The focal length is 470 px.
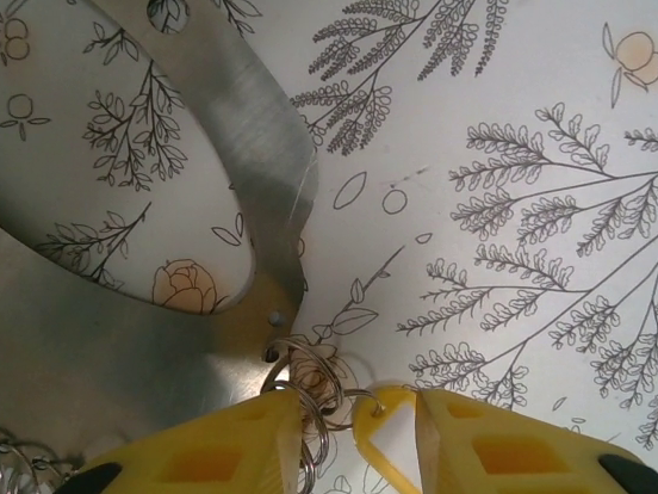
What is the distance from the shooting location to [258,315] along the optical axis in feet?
0.384

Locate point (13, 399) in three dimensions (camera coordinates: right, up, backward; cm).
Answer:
(-8.0, -3.8, -12.1)

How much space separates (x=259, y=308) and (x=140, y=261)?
3.1 cm

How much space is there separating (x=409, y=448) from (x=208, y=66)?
0.110 metres

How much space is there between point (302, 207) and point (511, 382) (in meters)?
0.073

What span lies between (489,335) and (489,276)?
0.053 ft

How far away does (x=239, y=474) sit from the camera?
0.207 ft

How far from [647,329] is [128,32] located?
0.151 metres

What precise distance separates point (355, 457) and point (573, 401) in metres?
0.062

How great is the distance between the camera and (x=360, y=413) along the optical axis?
123mm

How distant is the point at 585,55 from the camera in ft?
0.356

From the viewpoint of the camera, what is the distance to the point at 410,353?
121mm

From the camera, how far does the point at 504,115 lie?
0.111 meters

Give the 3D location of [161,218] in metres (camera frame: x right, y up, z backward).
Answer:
(-0.041, 0.007, -0.114)

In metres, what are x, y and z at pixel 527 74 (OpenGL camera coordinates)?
(0.048, 0.042, -0.109)

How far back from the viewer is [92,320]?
11.8 cm

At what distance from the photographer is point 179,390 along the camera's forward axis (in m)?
0.120

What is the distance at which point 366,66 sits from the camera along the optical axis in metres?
0.109
